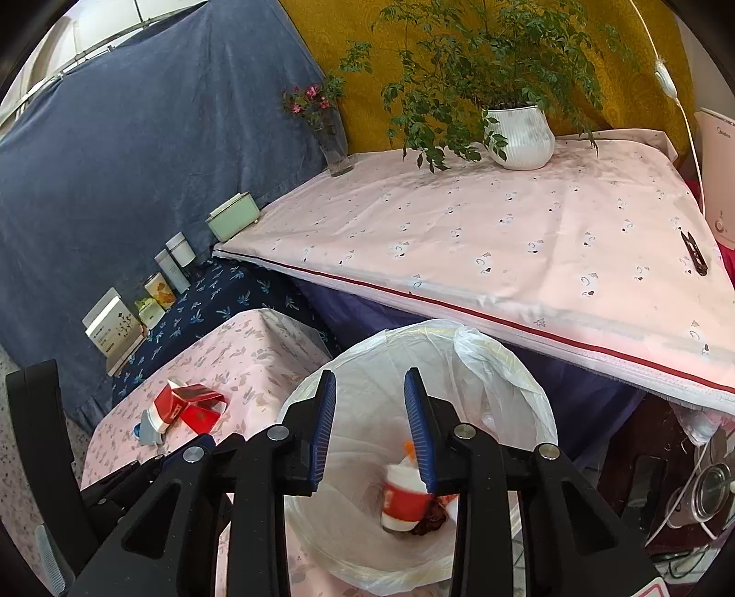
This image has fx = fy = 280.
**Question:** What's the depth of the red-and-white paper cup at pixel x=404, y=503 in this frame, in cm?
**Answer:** ~31.2 cm

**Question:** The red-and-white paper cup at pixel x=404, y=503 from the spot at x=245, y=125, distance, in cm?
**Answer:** ~128.7 cm

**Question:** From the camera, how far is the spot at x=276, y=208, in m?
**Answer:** ~0.987 m

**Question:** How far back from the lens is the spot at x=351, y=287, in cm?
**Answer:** ~41.3 cm

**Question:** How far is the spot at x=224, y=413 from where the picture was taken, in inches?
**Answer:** ~13.2 in

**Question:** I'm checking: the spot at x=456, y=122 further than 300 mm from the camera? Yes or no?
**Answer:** yes

